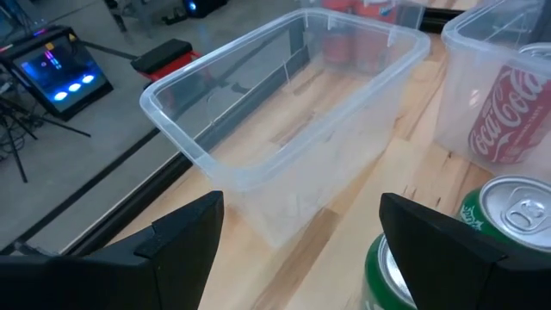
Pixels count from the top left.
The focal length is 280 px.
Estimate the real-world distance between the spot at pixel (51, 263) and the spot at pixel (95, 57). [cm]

They're about 357.1 cm apart.

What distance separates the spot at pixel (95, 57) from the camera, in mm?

Depth: 2883 mm.

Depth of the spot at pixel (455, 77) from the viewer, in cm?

It's roughly 29.4 cm from the lens.

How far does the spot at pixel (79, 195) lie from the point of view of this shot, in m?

The depth is 1.578 m.

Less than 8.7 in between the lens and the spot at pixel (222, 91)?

no

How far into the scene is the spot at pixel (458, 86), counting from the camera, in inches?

Approximately 11.7 in.

